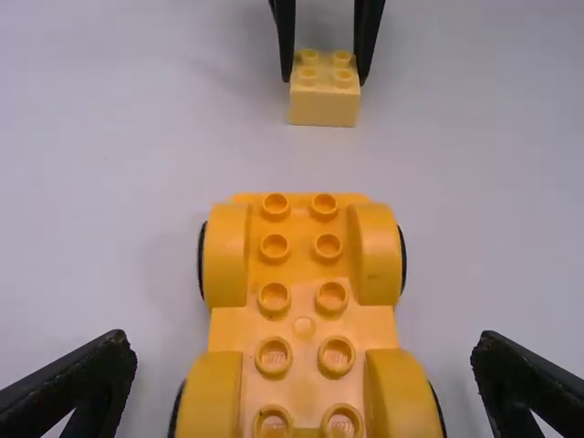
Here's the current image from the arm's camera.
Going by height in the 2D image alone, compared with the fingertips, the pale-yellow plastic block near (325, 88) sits higher.
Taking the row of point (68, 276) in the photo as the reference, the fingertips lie below it.
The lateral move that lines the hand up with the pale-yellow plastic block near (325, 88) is 11 mm right.
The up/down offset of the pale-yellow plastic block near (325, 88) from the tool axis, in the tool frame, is 56 mm up.
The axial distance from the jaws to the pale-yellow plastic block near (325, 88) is 104 mm.
